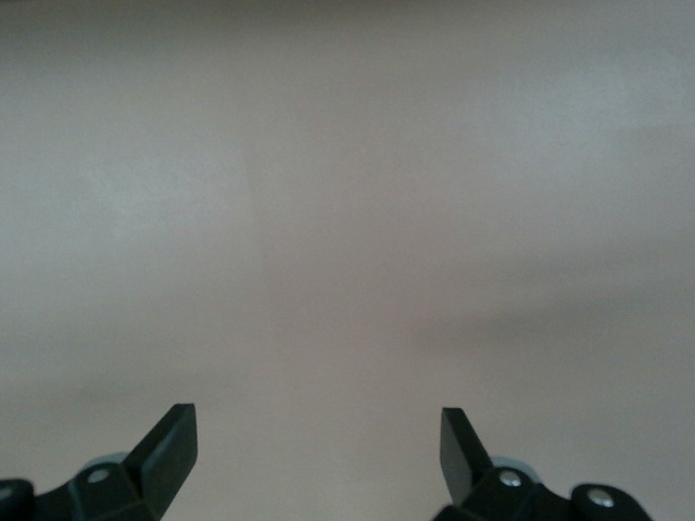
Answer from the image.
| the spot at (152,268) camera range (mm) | 543 |
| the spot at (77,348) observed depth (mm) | 556 |
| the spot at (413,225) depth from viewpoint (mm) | 537 |
